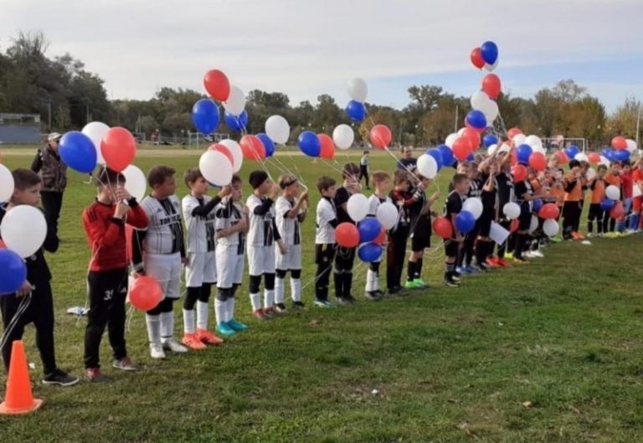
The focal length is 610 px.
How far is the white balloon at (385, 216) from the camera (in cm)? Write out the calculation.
Edges: (381, 203), (395, 226)
Physical size ~ 34.7 cm
Apparent size = sqrt((395 - 381)**2 + (226 - 203)**2) = 27 px
Distance = focal length * physical size / apparent size = 610 * 34.7 / 27 = 784.0 cm
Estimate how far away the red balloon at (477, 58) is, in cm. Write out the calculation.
Edges: (474, 48), (480, 69)
Physical size ~ 36.7 cm
Apparent size = sqrt((480 - 474)**2 + (69 - 48)**2) = 22 px
Distance = focal length * physical size / apparent size = 610 * 36.7 / 22 = 1017.6 cm
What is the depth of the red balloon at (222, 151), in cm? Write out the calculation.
Edges: (209, 146), (234, 163)
Physical size ~ 31.3 cm
Apparent size = sqrt((234 - 209)**2 + (163 - 146)**2) = 30 px
Distance = focal length * physical size / apparent size = 610 * 31.3 / 30 = 636.4 cm
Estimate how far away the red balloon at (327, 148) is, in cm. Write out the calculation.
Edges: (325, 133), (328, 159)
Physical size ~ 35.3 cm
Apparent size = sqrt((328 - 325)**2 + (159 - 133)**2) = 26 px
Distance = focal length * physical size / apparent size = 610 * 35.3 / 26 = 828.2 cm
